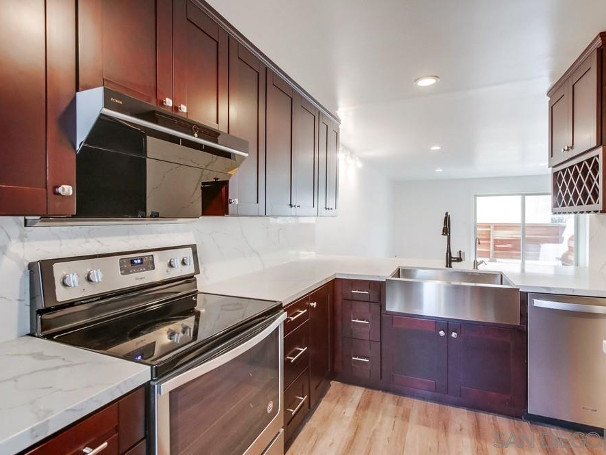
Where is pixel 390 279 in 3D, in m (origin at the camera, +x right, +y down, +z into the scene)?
(0.64, 0.38, 2.32)

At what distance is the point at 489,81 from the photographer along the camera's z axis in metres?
2.24

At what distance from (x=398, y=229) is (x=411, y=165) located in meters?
2.75

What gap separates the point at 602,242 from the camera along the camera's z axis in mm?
2329

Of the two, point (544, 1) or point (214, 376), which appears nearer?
point (214, 376)

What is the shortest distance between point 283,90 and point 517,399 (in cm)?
255

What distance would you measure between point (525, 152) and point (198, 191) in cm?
490

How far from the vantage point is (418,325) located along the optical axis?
2.26 metres

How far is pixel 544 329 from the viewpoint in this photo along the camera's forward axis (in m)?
1.95

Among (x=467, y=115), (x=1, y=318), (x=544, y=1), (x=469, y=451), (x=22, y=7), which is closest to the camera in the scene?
(x=22, y=7)

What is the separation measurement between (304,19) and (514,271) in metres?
2.27

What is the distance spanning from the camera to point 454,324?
2171mm

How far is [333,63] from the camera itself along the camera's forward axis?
2.02m

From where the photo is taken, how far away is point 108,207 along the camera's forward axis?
1.22 meters

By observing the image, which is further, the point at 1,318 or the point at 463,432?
the point at 463,432

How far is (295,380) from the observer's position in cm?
184

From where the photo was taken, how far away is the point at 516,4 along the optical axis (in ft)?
4.66

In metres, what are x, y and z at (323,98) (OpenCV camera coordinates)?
(0.17, -1.06, 2.64)

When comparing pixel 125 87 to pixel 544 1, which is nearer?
pixel 125 87

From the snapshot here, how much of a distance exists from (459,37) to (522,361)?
6.52 feet

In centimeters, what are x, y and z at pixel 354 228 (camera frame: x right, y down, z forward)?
(82, 1, 505)

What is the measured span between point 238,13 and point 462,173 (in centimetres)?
634

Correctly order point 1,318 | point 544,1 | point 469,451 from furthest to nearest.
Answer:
point 469,451
point 544,1
point 1,318
